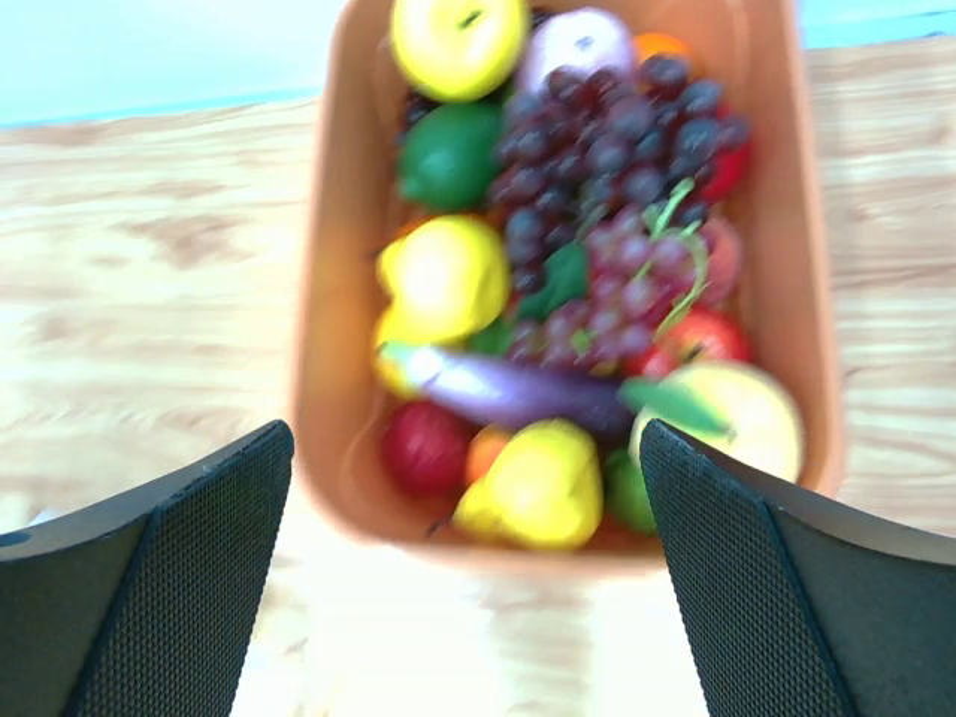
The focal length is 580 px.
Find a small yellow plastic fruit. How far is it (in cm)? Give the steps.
Position in the image: (442, 275)
Endpoints: (396, 308), (503, 247)
Size in the image = √((503 − 396)² + (308 − 247)²) = 123 px
Real size ≈ 7.1 cm
Distance = focal length × real size ÷ size in the image = 580 × 7.1 ÷ 123 = 33.5 cm
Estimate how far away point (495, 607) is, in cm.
42.1
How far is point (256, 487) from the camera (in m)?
0.122
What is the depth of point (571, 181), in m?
0.323
